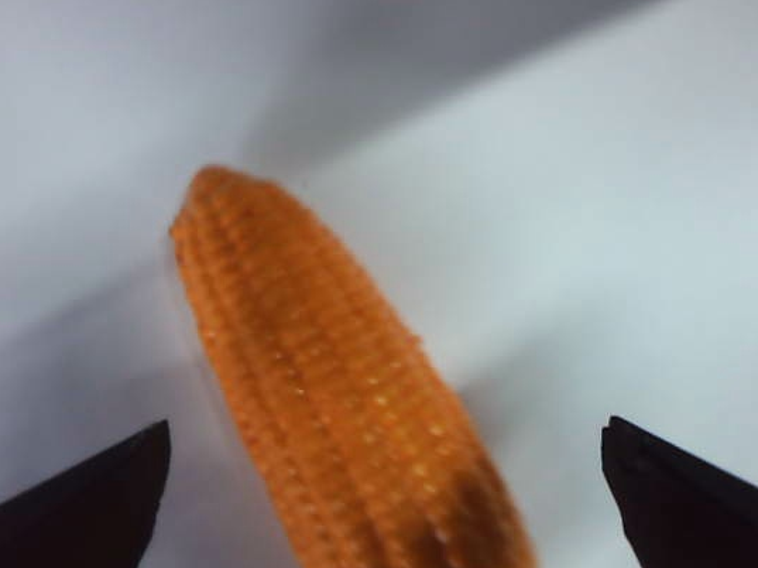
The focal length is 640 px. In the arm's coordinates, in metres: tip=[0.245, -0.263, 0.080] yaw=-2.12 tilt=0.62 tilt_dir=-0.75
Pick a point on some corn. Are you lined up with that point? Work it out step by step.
Corn: pixel (350, 426)
Spot straight below the gripper: (382, 443)
Error right in the picture ≈ -0.007 m
Error up in the picture ≈ 0.004 m
Picture right, in the arm's axes = (cos(yaw), sin(yaw)) = (cos(-2.12), sin(-2.12)) = (-0.522, -0.853)
Picture up, in the arm's axes = (-sin(yaw), cos(yaw)) = (0.853, -0.522)
Move = error right × picture right + error up × picture up = -0.007 × (-0.522, -0.853) + 0.004 × (0.853, -0.522) = (0.007, 0.004) m
New position = tip + move = (0.245, -0.263) + (0.007, 0.004) = (0.252, -0.259) m
Distance to move = √(0.007² + 0.004²) = 0.008 m
Lined up (within 0.02 m)? 0.008 < 0.02, so yes
